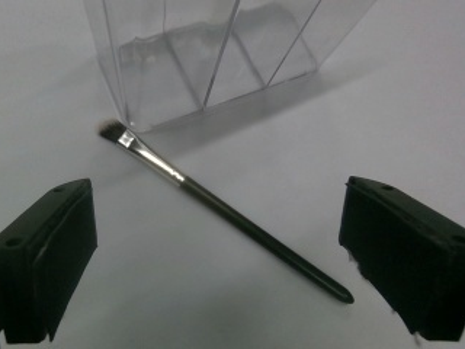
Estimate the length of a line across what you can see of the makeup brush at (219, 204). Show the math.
Physical size ~ 15.8 cm
Edges: (103, 124), (350, 295)
Size in pixels = sqrt((350 - 103)**2 + (295 - 124)**2) = 300 px
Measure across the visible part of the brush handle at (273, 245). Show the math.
Physical size ~ 10.5 cm
Edges: (184, 182), (352, 301)
Size in pixels = sqrt((352 - 184)**2 + (301 - 182)**2) = 206 px
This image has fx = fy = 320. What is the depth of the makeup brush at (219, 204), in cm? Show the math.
Depth = focal length * physical size / size in pixels = 320 * 15.8 / 300 = 16.9 cm
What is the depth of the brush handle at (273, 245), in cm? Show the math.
Depth = focal length * physical size / size in pixels = 320 * 10.5 / 206 = 16.3 cm
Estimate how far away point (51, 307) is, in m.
0.071
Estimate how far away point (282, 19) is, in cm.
12.8
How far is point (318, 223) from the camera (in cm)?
17.0
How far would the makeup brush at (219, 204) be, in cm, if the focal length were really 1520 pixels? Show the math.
Depth = focal length * physical size / size in pixels = 1520 * 15.8 / 300 = 80.1 cm
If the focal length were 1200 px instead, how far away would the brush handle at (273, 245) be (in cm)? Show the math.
Depth = focal length * physical size / size in pixels = 1200 * 10.5 / 206 = 61.2 cm
